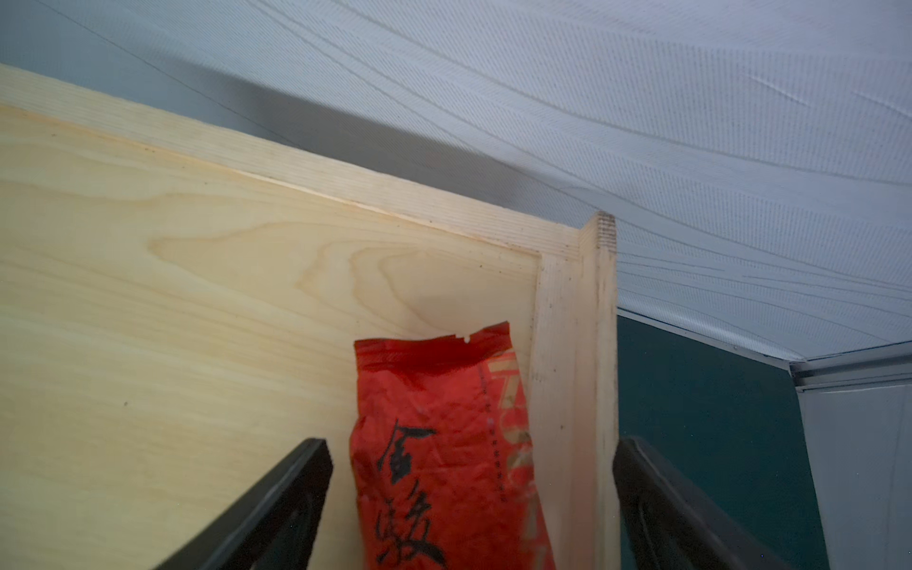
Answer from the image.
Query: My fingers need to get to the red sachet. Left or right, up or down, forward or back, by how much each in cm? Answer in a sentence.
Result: Shift 0.7 centimetres to the left, 0.7 centimetres up and 0.0 centimetres forward.
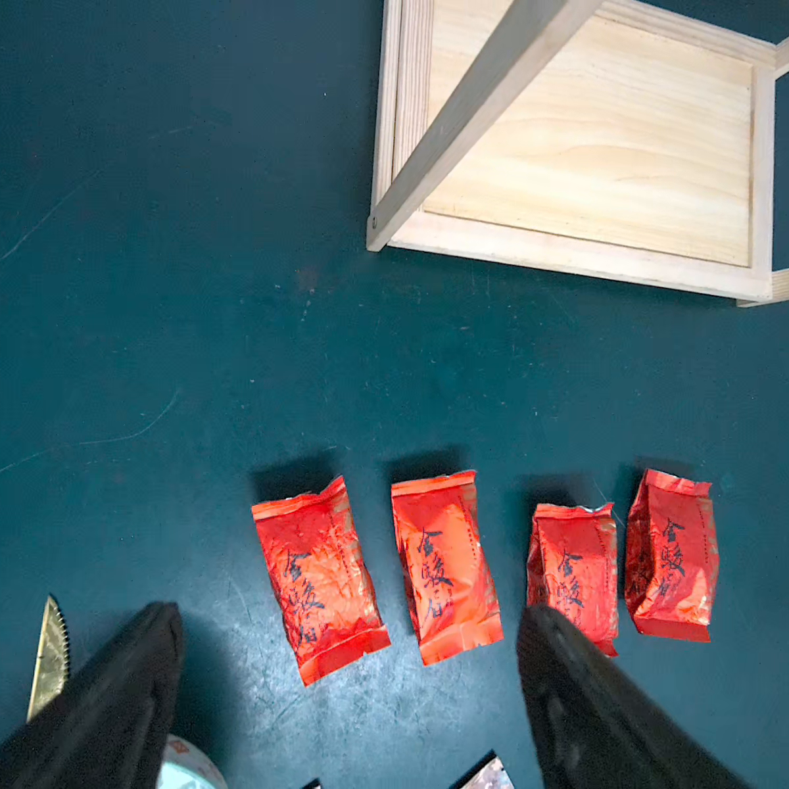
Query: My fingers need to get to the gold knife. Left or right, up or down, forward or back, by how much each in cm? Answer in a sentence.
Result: Shift 15.8 centimetres to the left, 13.2 centimetres down and 8.9 centimetres forward.
